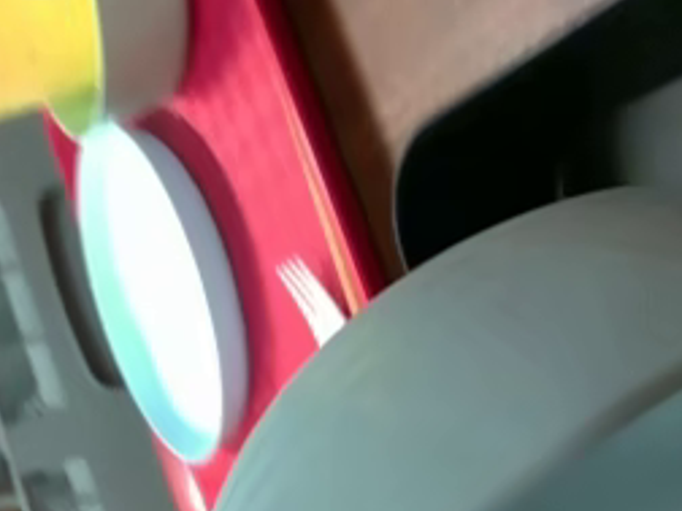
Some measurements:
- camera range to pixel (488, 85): 177 mm
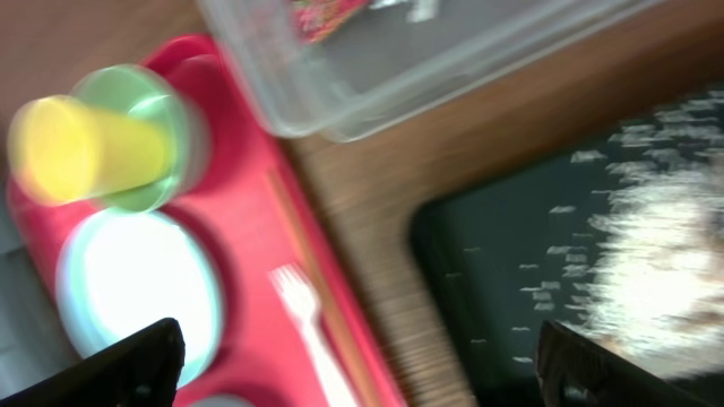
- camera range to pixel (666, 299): 240 mm
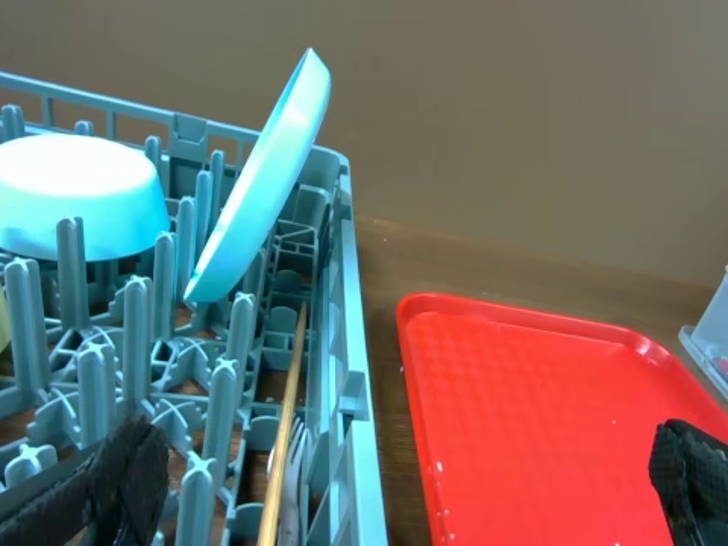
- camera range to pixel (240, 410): 299 mm
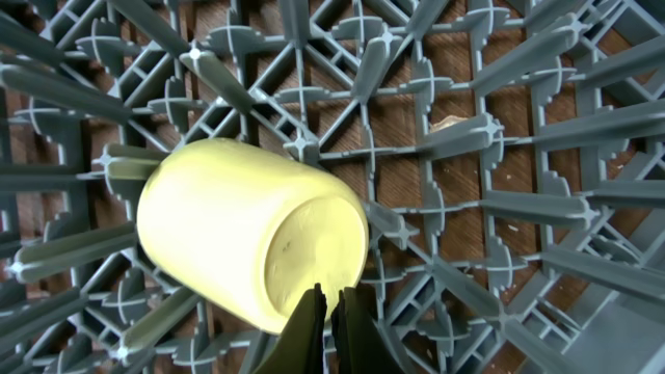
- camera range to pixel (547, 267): 210 mm
